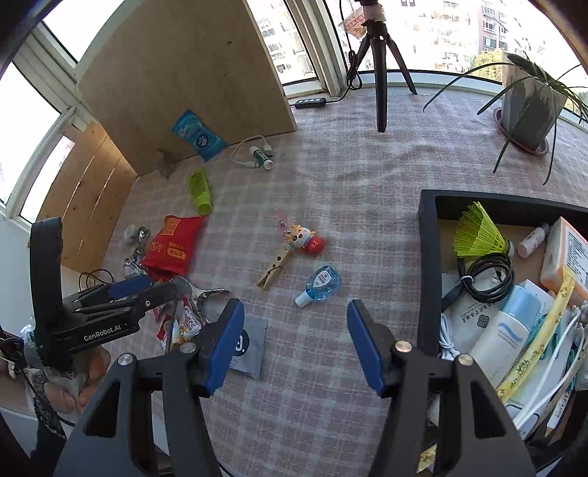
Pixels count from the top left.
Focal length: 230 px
> Is the hand sanitizer bottle at pixel x=323, y=282's width bigger than 3 inches? True or false?
False
> Which of the green tube at pixel x=197, y=182 or the yellow shuttlecock at pixel x=478, y=237 is the shorter distance from the camera? Reply in plain English.
the yellow shuttlecock
> In the real world, how long is the hand sanitizer bottle at pixel x=323, y=282? [inches] Reply in plain English.
It's about 2.2 inches long.
